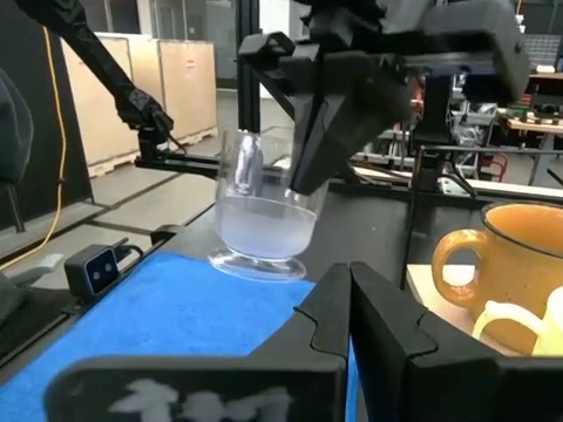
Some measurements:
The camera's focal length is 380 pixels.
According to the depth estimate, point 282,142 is 8.5 inches from the camera.
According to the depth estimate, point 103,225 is 86.8 inches from the camera.
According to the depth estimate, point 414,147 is 26.4 inches from the camera.
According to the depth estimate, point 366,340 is 3.1 inches from the camera.
